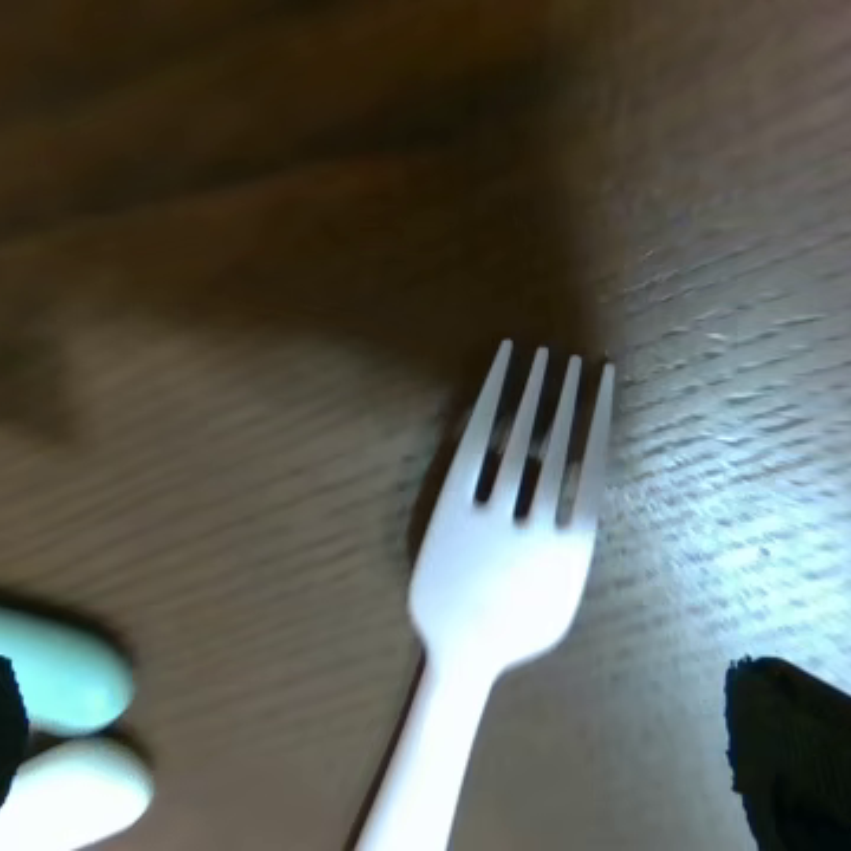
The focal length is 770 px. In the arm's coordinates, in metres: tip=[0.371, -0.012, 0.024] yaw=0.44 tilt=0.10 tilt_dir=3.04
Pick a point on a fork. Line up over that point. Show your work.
Fork: at (504, 563)
Where the gripper would land: (379, 547)
Error right in the image ≈ 0.020 m
Error up in the image ≈ 0.004 m
Image right, in the arm's axes = (cos(yaw), sin(yaw)) = (cos(0.44), sin(0.44)) = (0.905, 0.426)
Image up, in the arm's axes = (-sin(yaw), cos(yaw)) = (-0.426, 0.905)
Move = error right × image right + error up × image up = 0.020 × (0.905, 0.426) + 0.004 × (-0.426, 0.905) = (0.016, 0.012) m
Target = tip + move = (0.371, -0.012) + (0.016, 0.012) = (0.387, 0.000) m
Distance to move = √(0.016² + 0.012²) = 0.02000 m
Lined up before the move (within 0.02 m)? 0.02000 ≥ 0.02, so no
